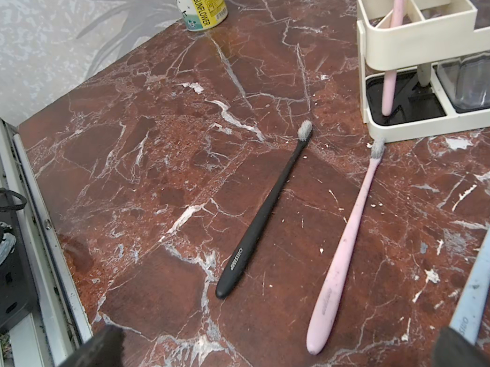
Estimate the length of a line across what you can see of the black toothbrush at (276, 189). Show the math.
Real size ≈ 18.2 cm
Edge pixels: (218, 297), (311, 125)
Apparent size = sqrt((311 - 218)^2 + (297 - 125)^2) = 196 px
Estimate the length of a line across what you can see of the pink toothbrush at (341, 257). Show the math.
Real size ≈ 17.9 cm
Edge pixels: (311, 353), (380, 140)
Apparent size = sqrt((380 - 311)^2 + (353 - 140)^2) = 224 px
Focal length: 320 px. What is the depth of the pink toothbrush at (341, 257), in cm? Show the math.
Distance from the camera = focal length * real size / apparent size = 320 * 17.9 / 224 = 25.6 cm
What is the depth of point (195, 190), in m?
0.338
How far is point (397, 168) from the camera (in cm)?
29.3
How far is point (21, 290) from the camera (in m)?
0.300
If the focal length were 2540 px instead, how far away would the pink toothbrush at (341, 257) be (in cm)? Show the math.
Distance from the camera = focal length * real size / apparent size = 2540 * 17.9 / 224 = 203.0 cm
